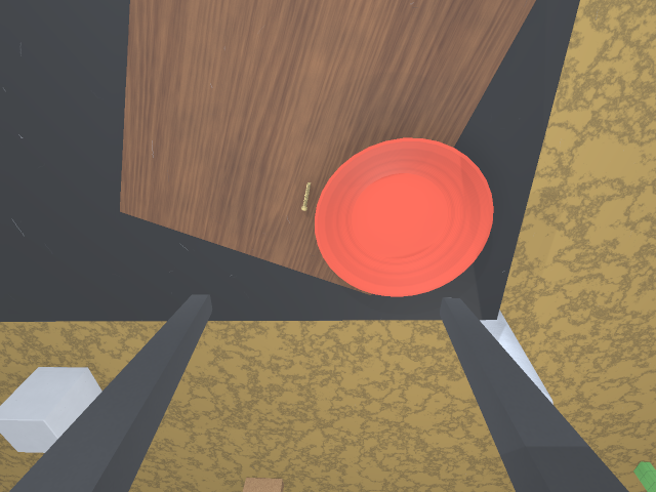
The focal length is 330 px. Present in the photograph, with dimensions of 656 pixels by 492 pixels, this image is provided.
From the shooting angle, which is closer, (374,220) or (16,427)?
(374,220)

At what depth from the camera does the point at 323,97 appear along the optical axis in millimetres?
308

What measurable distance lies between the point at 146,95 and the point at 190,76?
0.049 metres

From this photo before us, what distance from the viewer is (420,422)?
193.2cm

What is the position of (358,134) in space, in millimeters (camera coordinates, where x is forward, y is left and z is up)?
(322, -29, 108)

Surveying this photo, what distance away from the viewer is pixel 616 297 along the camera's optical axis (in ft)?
4.664

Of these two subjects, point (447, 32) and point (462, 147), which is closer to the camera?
point (447, 32)

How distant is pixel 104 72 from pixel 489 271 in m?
0.448

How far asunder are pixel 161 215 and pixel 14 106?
0.542ft

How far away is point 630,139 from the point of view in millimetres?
1105

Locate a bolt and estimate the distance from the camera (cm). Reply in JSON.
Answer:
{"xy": [305, 197], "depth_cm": 35.3}

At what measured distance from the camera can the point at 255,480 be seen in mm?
2333

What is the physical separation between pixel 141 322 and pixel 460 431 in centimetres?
186.1

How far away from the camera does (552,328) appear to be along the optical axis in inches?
60.06

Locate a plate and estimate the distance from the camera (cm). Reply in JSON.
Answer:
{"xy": [404, 217], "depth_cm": 35.9}

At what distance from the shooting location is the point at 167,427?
210.1 cm

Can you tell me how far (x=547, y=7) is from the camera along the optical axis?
0.873 ft

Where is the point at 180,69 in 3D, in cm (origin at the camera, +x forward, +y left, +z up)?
(30.2, 13.3, 16.0)

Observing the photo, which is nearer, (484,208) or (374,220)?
(484,208)
